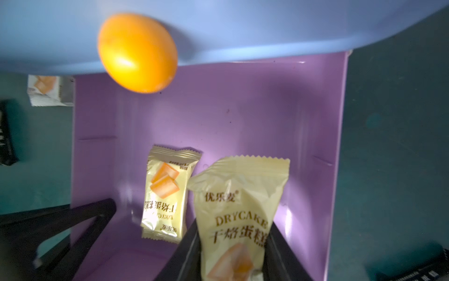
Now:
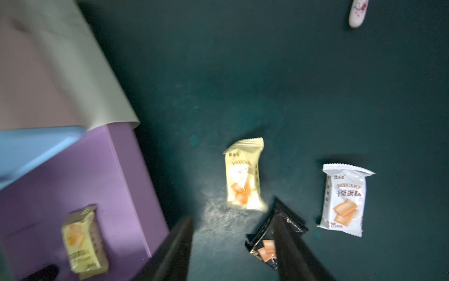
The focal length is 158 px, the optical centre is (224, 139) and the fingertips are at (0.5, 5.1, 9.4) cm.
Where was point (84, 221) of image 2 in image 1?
[185, 168]
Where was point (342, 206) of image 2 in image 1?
out of view
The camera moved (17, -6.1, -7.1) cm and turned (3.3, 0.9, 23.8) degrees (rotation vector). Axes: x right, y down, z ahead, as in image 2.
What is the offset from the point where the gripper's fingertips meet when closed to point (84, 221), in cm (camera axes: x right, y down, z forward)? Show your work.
In image 1: (185, 168)
Lens distortion: small
Corrected for the turn = (185, 168) rotated by (-3.3, -0.9, -23.8) degrees = (199, 191)
Disparity in x = 199 - 84 = 115 px
Pixels from centre = 199 - 224 = -25 px
Depth = (focal length * move right - pixels from centre * move ahead) / disparity = (158 * 17 - (-25) * (-7.1)) / 115 = (2686 - 177.5) / 115 = 2508.5 / 115 = 21.8 cm
Right of the camera: about -19.5 cm
Down from the camera: about 10.6 cm
Offset = (right, down, depth) - fingertips = (-19.5, 10.6, 21.8) - (0.5, 5.1, 9.4) = (-20.0, 5.5, 12.4) cm
Between the fingers? no
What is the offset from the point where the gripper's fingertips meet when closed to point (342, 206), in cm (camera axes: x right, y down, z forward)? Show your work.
In image 1: out of view, so can't triangulate
Estimated depth: about 20.5 cm
Right of the camera: about 15.4 cm
Down from the camera: about 8.1 cm
Offset = (right, down, depth) - fingertips = (15.4, 8.1, 20.5) - (0.5, 5.1, 9.4) = (14.9, 3.0, 11.1) cm
Between the fingers? no
